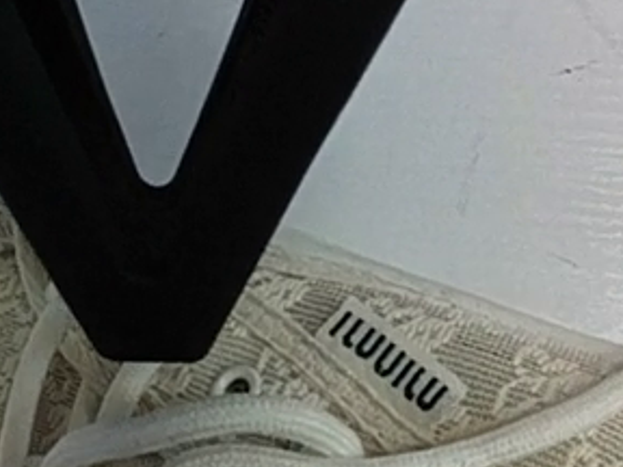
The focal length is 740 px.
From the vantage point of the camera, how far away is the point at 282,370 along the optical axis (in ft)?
0.366

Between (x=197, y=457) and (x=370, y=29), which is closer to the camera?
(x=370, y=29)

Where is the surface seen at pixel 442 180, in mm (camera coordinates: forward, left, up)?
(172, -31, 12)

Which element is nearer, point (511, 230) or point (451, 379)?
point (451, 379)

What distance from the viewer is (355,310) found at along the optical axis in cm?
11.3

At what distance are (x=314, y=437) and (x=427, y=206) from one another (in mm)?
83

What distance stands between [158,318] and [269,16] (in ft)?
0.152

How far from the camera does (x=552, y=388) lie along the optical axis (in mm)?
100

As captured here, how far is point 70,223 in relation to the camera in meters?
0.088

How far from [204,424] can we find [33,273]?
0.050 meters

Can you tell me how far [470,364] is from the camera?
104 millimetres

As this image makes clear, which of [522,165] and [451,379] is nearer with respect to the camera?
[451,379]

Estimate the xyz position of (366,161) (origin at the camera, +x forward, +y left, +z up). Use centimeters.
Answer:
(17.6, -1.3, 1.7)

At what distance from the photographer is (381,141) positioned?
0.177m

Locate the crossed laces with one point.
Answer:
[254, 448]

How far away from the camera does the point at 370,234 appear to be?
171mm

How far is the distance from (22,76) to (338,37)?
0.034 meters

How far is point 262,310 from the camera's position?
0.119 m
